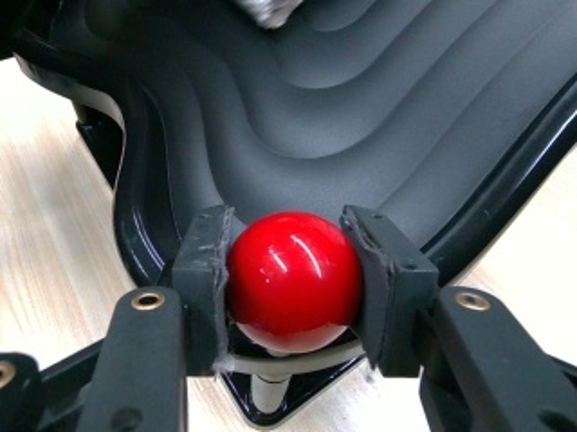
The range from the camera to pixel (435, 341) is 71 mm.
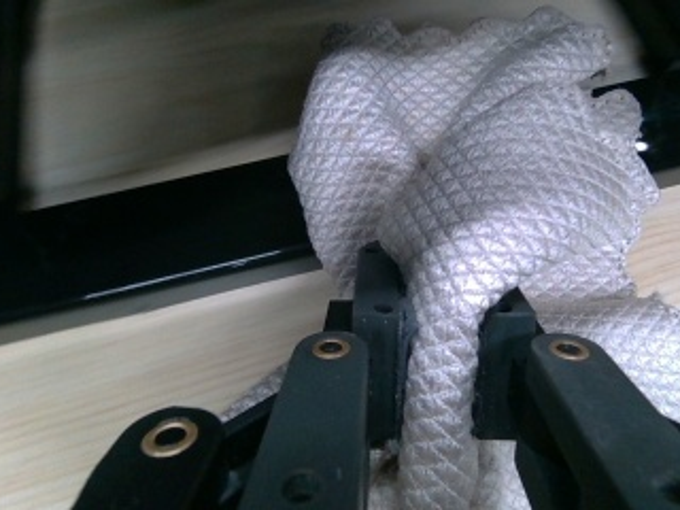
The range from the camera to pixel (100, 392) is 115 mm.
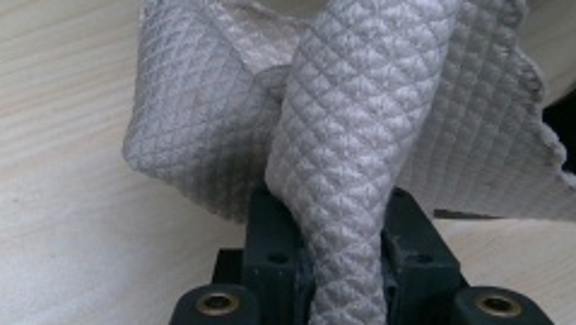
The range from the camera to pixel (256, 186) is 127 mm.
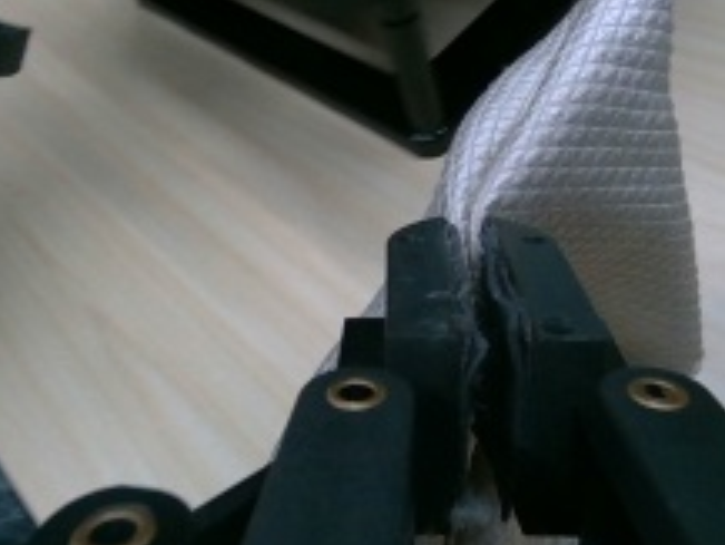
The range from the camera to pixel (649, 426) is 65 mm.
